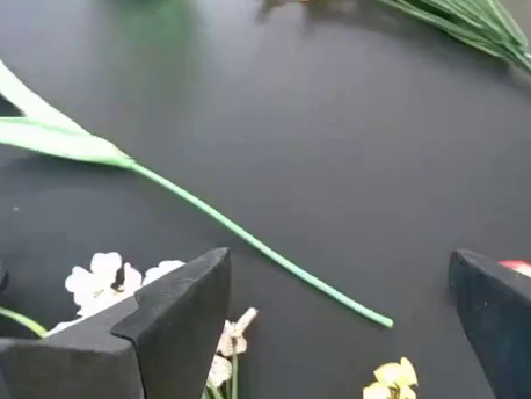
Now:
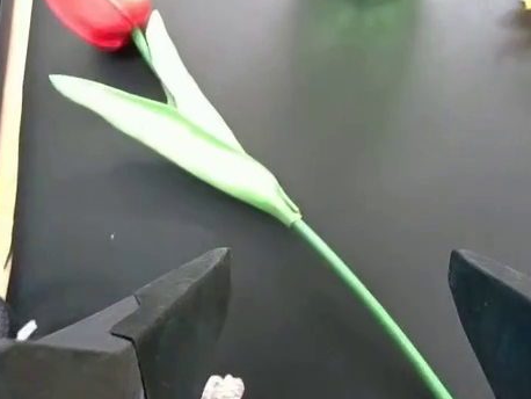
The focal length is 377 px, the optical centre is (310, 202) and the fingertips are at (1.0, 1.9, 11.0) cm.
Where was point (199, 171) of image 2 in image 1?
[57, 151]
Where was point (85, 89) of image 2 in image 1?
out of view
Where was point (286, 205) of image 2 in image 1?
[122, 157]
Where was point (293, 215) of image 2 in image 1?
[128, 161]
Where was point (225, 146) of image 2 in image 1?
[72, 133]
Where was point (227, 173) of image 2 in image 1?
[79, 149]
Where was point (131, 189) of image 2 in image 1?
[17, 177]
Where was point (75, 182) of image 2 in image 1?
out of view
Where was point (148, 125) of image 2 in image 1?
[12, 133]
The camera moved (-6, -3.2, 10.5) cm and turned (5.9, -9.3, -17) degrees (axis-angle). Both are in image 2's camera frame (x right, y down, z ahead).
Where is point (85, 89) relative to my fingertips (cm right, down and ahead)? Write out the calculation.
Match in image 1: out of view, so can't triangulate
Depth by eye ≈ 14.1 cm
Right of the camera = (x − centre x) × depth / focal length = (85 − 310) × 14.1 / 377 = -8.4 cm
Down from the camera = (y − centre y) × depth / focal length = (89 − 202) × 14.1 / 377 = -4.2 cm
From the fingertips = (right, down, depth) − fingertips = (-8.4, -4.2, 14.1) − (1.0, 1.9, 11.0) = (-9.4, -6.1, 3.1) cm
If I closed now, would that point be between the fingertips? no
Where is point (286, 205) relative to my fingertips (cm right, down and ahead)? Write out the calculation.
Match in image 1: (122, 157)
Lens distortion: small
Corrected for the turn = (122, 157) rotated by (-5.9, 9.3, 17) degrees = (208, 157)
Parallax in x = 208 − 286 = -78 px
Pixels from centre = 208 − 310 = -102 px
Depth = (focal length × move right − pixels from centre × move ahead) / parallax = (377 × (-6) − (-102) × 10.5) / (-78) = (-2262 − (-1071)) / (-78) = -1191 / (-78) = 15.3 cm
Right of the camera = (x − centre x) × depth / focal length = (286 − 310) × 15.3 / 377 = -1.0 cm
Down from the camera = (y − centre y) × depth / focal length = (205 − 202) × 15.3 / 377 = 0.1 cm
From the fingertips = (right, down, depth) − fingertips = (-1.0, 0.1, 15.3) − (1.0, 1.9, 11.0) = (-2.0, -1.8, 4.3) cm
If I closed now, would that point be between the fingertips? no
